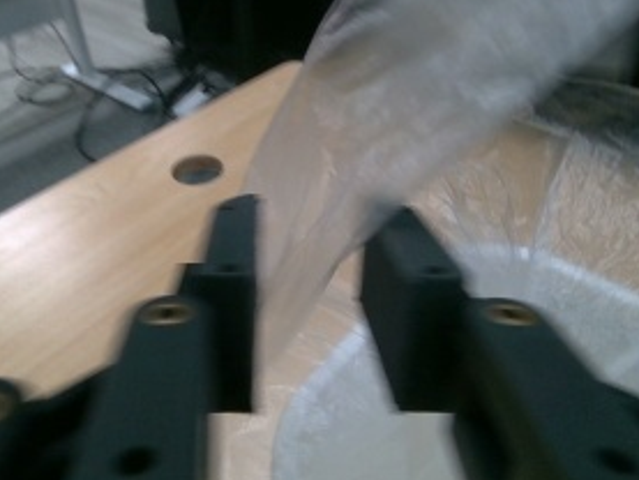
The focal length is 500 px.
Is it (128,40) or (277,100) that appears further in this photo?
(128,40)

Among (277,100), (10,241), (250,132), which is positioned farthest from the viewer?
(277,100)

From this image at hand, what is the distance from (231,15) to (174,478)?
1710mm

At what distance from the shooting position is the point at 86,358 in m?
0.310

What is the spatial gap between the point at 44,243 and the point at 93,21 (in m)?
2.275

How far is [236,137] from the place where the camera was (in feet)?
1.668

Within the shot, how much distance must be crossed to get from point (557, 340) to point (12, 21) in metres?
1.928

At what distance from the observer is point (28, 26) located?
62.53 inches

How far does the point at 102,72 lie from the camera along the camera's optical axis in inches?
72.87

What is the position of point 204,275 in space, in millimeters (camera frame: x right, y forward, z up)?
(-18, 78, -6)

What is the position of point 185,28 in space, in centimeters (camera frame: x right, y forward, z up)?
(-47.7, 175.1, 74.9)

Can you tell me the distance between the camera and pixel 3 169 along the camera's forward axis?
146.0 cm

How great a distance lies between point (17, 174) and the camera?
1.445 meters

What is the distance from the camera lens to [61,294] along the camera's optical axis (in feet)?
1.142

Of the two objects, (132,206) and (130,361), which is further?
(132,206)

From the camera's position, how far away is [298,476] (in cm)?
11.6

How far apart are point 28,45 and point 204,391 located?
2512 millimetres
